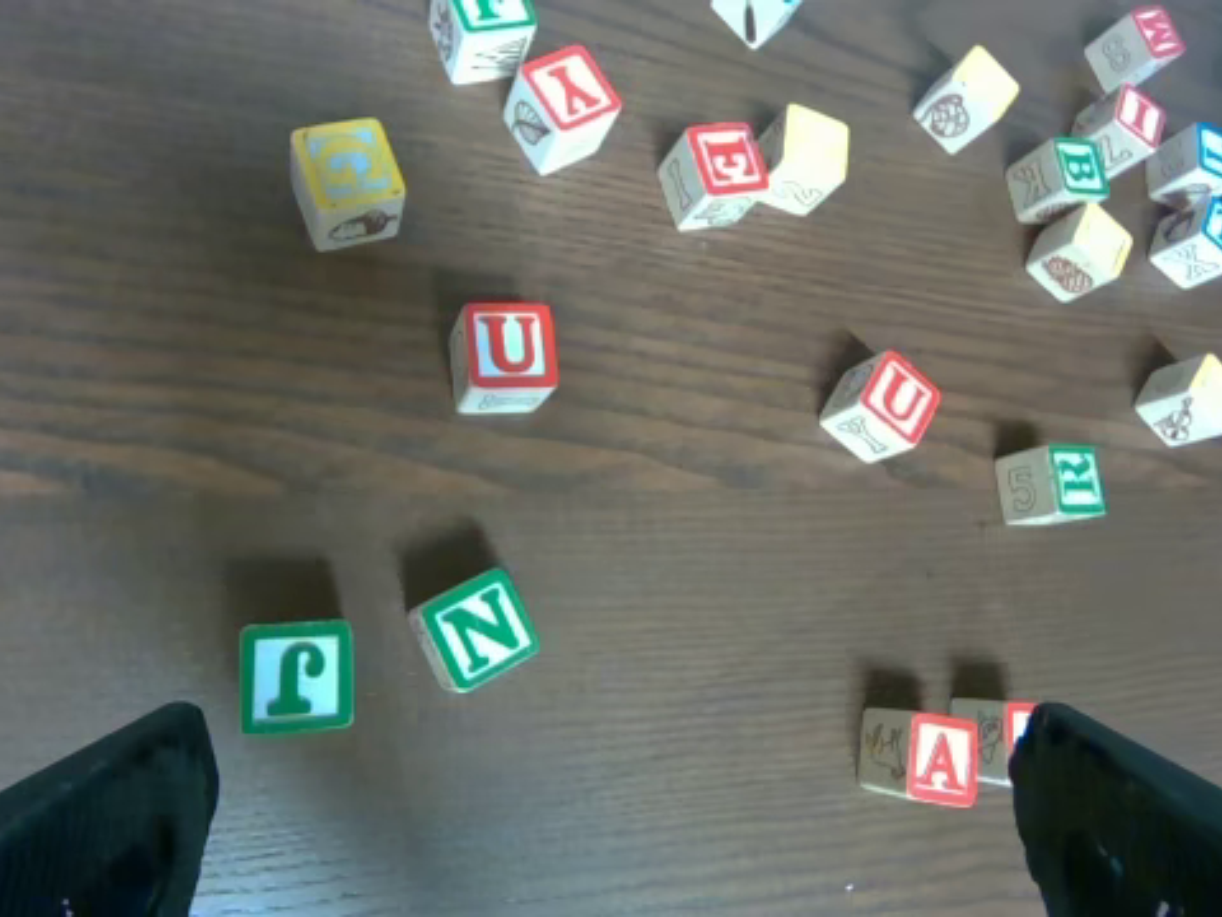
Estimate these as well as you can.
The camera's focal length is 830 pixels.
Moving the cube at column 563, row 105 over to the red-edged block at column 943, row 760 requires a horizontal shift in the frame to the right.
The way the red-edged block at column 943, row 760 must go, vertically in the frame, to land at the cube at column 563, row 105 is up.
